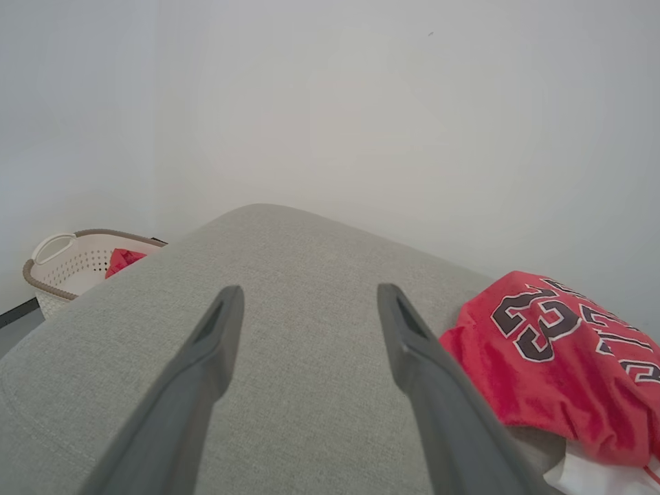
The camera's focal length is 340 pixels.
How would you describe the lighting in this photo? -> The lighting is soft and even, without harsh shadows.
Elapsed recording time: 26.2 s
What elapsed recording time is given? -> 26.2 seconds
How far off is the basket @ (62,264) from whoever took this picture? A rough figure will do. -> Approx. 722 millimetres.
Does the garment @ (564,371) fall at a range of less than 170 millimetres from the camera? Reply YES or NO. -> NO.
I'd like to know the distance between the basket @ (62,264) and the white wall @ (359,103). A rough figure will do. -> Approx. 742 millimetres.
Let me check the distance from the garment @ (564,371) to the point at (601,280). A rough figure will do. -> Approx. 580 millimetres.
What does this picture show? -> Two gripper fingers reach over a grey surface with a crumpled red garment on the right and a light basket at the left, in front of a pale wall.
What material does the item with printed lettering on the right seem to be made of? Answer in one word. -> Fabric
